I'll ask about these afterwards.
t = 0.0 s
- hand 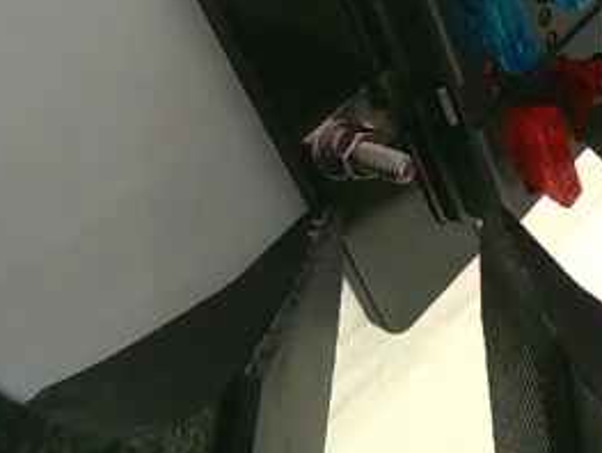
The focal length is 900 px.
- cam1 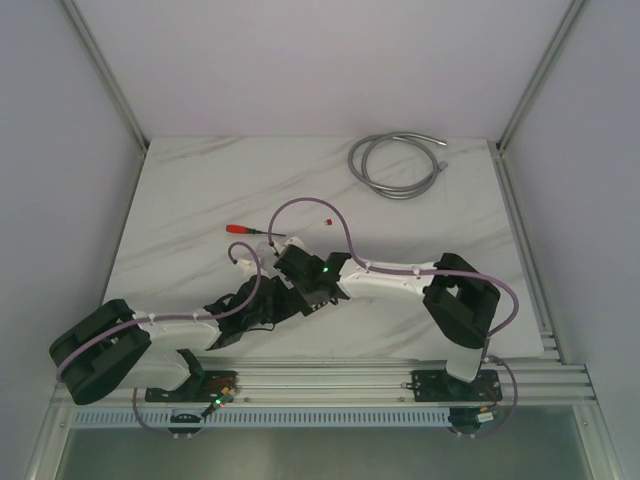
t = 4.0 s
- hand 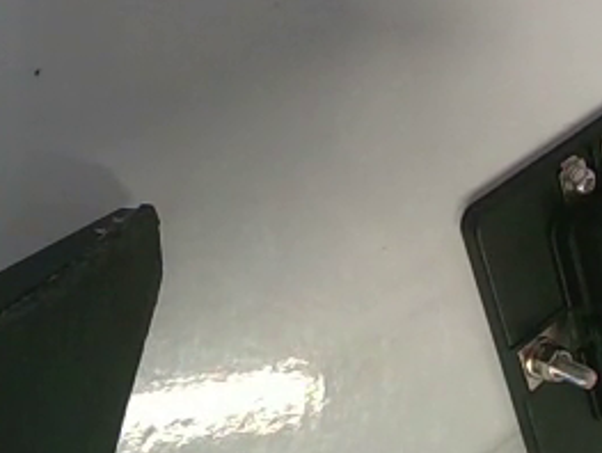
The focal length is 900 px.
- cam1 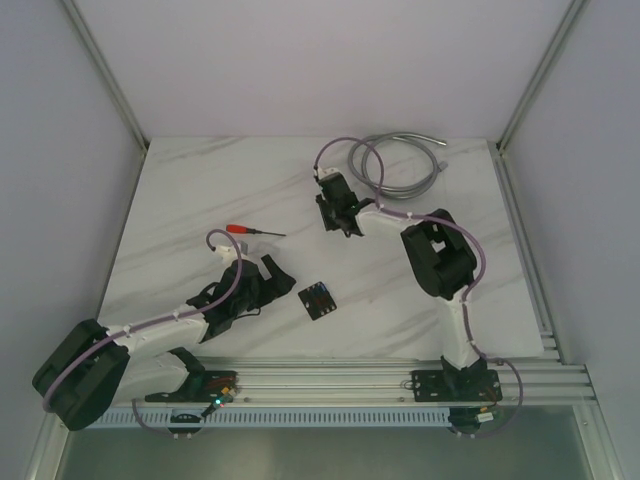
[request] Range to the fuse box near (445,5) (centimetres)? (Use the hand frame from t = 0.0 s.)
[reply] Looks like 13.2 centimeters.
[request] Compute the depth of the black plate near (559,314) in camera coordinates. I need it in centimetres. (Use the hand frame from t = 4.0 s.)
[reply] Its depth is about 21.1 centimeters.
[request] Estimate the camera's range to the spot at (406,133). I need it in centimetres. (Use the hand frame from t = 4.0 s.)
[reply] The depth is 18.4 centimeters.
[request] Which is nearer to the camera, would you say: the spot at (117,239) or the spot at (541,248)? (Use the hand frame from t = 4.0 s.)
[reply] I'd say the spot at (117,239).
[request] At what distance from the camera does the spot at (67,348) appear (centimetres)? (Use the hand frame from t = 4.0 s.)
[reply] That's 11.5 centimeters.
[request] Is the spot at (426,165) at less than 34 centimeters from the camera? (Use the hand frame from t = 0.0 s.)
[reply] yes
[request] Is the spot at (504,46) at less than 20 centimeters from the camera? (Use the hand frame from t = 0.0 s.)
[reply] yes
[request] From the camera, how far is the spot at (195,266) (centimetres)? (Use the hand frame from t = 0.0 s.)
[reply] 14.2 centimeters.
